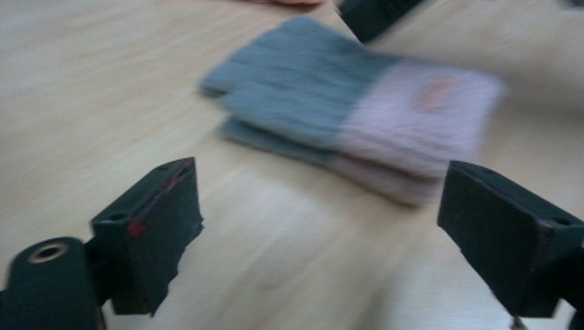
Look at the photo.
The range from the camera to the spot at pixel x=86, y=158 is 0.16 m.
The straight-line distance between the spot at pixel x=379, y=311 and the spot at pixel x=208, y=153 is 0.11 m.
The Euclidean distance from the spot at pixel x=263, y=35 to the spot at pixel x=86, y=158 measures 0.14 m.
